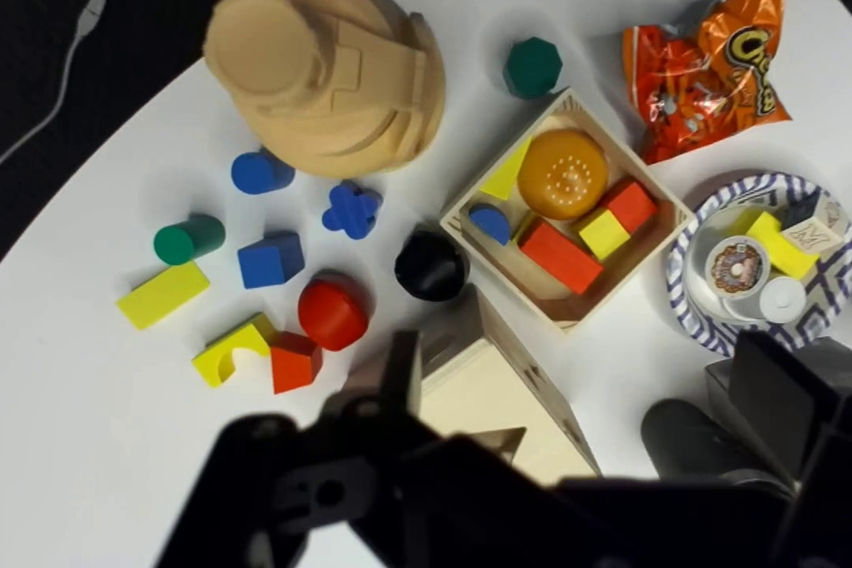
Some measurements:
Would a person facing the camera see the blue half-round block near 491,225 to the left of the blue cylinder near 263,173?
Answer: yes
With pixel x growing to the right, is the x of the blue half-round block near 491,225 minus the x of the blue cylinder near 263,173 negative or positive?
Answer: positive
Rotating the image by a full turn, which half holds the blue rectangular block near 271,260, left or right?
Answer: left
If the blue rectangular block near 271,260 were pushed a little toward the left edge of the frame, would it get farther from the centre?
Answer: yes
